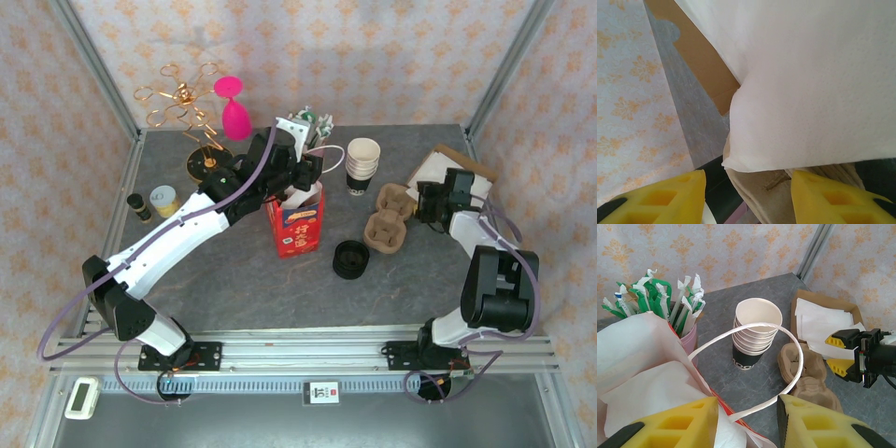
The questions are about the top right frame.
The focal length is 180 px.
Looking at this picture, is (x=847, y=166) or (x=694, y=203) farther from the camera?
(x=847, y=166)

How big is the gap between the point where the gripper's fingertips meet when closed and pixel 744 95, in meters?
0.05

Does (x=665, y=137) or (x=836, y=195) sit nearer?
(x=836, y=195)

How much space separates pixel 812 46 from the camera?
0.238 ft

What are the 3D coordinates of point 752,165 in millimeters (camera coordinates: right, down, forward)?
(3, 32, 107)

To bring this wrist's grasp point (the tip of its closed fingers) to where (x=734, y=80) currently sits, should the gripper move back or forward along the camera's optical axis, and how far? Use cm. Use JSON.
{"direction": "forward", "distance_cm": 8.5}

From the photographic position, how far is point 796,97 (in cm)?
8.0

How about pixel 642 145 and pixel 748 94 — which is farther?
pixel 642 145

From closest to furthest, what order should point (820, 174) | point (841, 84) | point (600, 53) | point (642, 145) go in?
point (841, 84), point (820, 174), point (600, 53), point (642, 145)

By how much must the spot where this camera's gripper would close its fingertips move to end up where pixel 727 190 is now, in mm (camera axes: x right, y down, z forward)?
(-25, 64, 130)

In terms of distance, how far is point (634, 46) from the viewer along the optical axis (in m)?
0.36

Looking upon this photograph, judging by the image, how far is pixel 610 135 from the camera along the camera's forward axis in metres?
0.40

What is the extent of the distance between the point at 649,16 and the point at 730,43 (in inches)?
10.91

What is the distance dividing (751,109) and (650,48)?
0.36 meters

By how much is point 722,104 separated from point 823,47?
4.43 inches

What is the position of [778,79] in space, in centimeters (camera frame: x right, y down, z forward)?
(1.5, -1.5, 9.0)

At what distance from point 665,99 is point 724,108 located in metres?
0.34

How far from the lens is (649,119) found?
0.44 m

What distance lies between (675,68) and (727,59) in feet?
0.70

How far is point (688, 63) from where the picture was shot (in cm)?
17.3

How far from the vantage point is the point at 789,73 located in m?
0.08

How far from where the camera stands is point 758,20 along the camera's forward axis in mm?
120

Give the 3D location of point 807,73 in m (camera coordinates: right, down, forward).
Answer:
(0.024, -0.015, 0.074)

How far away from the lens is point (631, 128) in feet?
1.38

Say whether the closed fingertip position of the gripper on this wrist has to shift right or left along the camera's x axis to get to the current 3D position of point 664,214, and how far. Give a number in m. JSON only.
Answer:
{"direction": "left", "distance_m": 0.026}

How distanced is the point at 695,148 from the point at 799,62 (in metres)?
0.45

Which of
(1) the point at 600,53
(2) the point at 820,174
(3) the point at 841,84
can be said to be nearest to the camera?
(3) the point at 841,84
